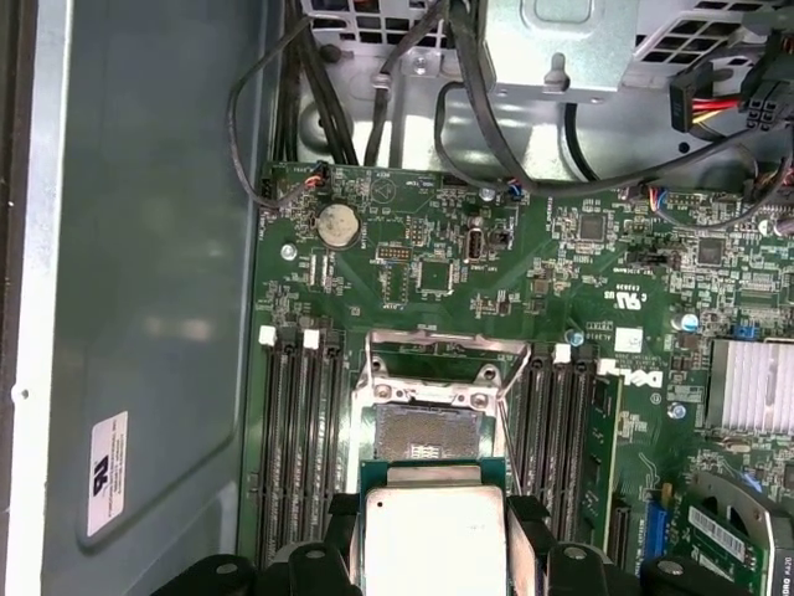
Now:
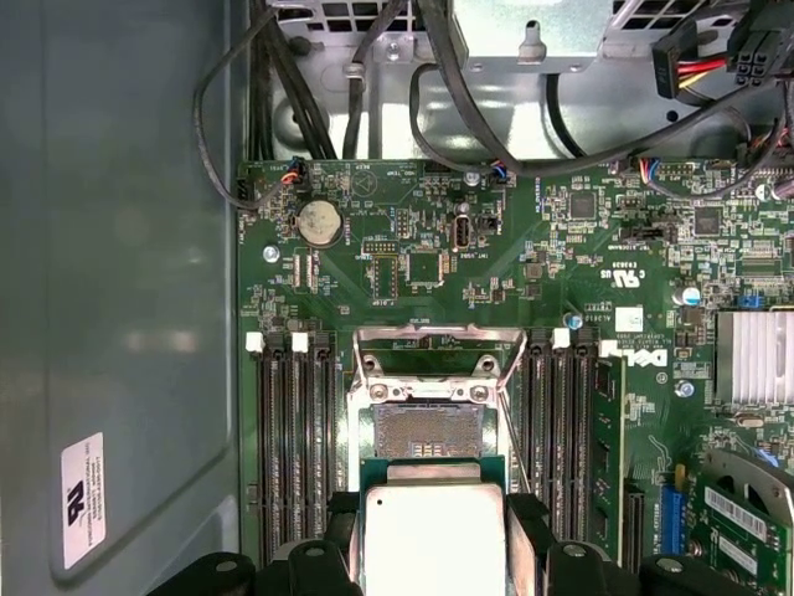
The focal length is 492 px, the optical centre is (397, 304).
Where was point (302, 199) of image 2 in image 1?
[322, 201]
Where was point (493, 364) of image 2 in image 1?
[494, 373]
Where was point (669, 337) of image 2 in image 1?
[665, 360]
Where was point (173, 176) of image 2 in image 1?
[205, 173]
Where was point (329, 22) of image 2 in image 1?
[361, 34]
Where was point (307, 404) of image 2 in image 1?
[312, 398]
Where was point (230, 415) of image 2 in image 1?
[238, 404]
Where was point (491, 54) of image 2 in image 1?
[518, 82]
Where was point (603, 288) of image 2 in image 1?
[606, 308]
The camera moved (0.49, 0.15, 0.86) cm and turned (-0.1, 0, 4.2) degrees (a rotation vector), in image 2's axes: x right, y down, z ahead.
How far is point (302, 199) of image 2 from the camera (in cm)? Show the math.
In image 1: (322, 201)
Lens distortion: small
Corrected for the turn = (322, 201) rotated by (0.1, 0, -4.2) degrees = (315, 206)
Shift in x = 315 - 302 = 13 px
Pixels from centre = 315 - 397 = -82 px
Depth = (focal length · move right - pixels from centre · move ahead) / shift = (492 · 0.49 - (-82) · 0.86) / 13 = (241.08 - (-70.52)) / 13 = 311.6 / 13 = 24.0 cm
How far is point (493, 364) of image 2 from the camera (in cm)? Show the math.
In image 1: (494, 373)
Lens distortion: small
Corrected for the turn = (494, 373) rotated by (0.1, 0, -4.2) degrees = (499, 365)
Shift in x = 499 - 493 = 6 px, too small to triangulate
Estimated depth ≈ 23.0 cm
